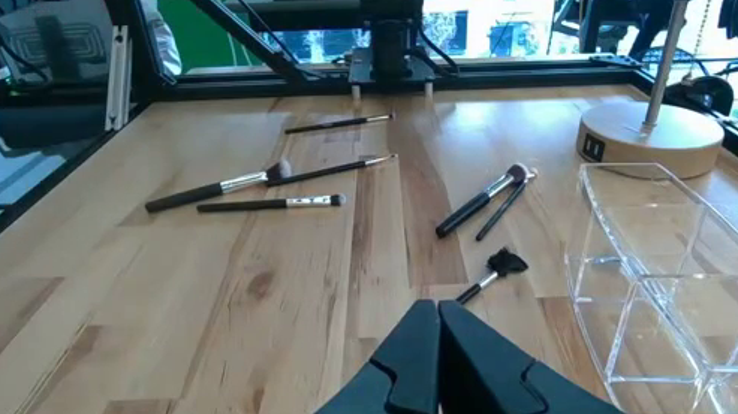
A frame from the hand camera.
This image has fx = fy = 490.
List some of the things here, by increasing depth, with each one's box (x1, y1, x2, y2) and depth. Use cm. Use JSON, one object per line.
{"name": "black makeup brush", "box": [457, 248, 528, 305], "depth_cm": 36.4}
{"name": "black makeup brush", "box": [145, 158, 292, 212], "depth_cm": 49.2}

